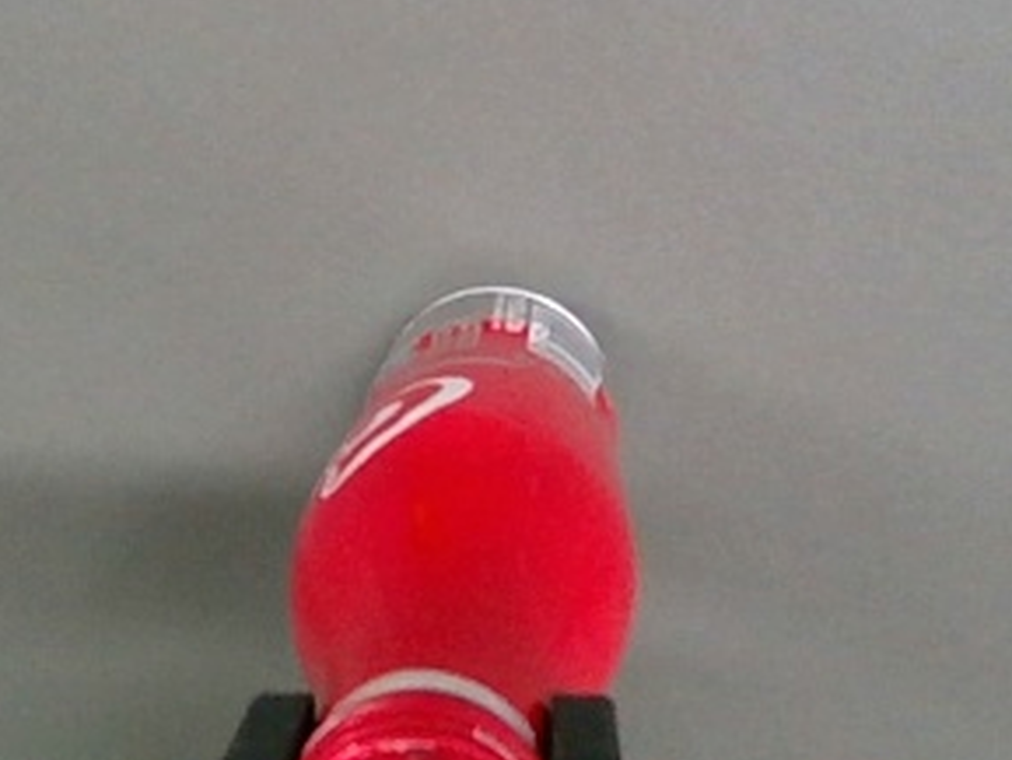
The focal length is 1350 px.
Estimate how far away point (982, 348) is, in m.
0.320
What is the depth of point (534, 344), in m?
0.261
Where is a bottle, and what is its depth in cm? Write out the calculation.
Pixel: (467, 544)
Edge pixels: (298, 651), (613, 665)
Span in the image = sqrt((613 - 298)**2 + (665 - 651)**2) = 315 px
True span ~ 4.1 cm
Depth = focal length * true span / span in the image = 1350 * 4.1 / 315 = 17.6 cm
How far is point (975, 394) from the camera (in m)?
0.323
